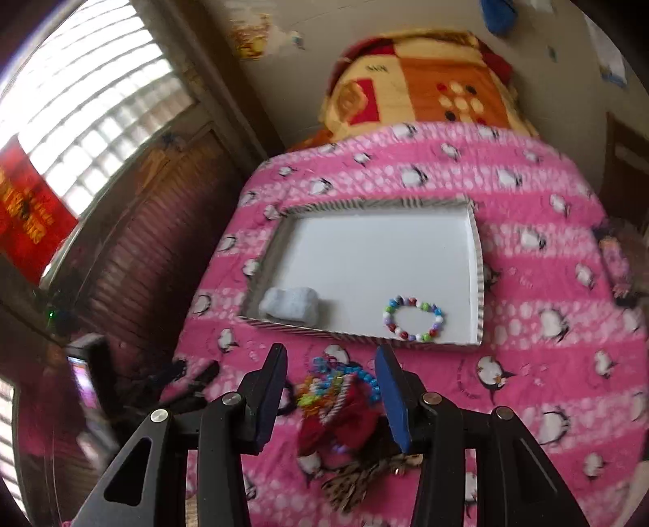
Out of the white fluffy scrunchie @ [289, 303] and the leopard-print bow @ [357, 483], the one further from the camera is the white fluffy scrunchie.
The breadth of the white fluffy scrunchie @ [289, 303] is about 0.048 m.
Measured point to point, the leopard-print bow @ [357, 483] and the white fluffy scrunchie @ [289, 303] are 0.237 m apart.
